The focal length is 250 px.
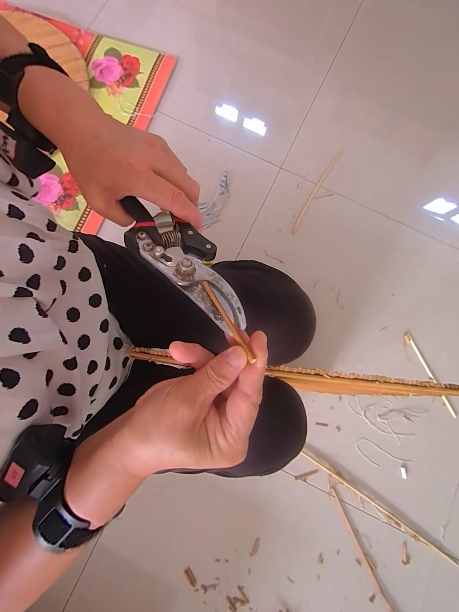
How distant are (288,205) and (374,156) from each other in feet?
5.563

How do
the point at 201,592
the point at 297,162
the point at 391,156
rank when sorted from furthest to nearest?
the point at 391,156 > the point at 297,162 > the point at 201,592

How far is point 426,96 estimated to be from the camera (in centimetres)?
143.8

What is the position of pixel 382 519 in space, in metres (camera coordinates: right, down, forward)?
(0.378, 0.528, 0.713)

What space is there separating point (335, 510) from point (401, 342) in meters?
0.473

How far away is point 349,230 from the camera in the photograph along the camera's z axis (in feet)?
2.567

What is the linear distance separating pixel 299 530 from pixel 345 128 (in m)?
2.216

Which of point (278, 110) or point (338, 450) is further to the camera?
point (278, 110)

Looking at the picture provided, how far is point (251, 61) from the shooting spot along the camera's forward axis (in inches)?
74.31

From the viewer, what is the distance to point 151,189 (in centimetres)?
19.5

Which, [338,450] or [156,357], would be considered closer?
[156,357]

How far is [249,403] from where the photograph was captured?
6.81 inches

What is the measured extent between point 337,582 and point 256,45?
281.8 centimetres

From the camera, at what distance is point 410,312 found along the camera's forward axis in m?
0.780

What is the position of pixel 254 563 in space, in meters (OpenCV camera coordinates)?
(0.052, 0.615, 0.669)

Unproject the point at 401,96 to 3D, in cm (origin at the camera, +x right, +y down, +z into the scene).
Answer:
(99.3, -124.8, 148.5)

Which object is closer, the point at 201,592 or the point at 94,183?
the point at 94,183

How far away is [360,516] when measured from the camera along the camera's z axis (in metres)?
0.708

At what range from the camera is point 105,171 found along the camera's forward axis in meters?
0.190

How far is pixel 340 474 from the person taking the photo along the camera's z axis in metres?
0.713

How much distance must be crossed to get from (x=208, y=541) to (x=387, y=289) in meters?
0.840

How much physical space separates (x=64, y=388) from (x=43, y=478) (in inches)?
3.10

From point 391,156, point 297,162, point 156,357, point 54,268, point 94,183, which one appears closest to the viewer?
point 94,183
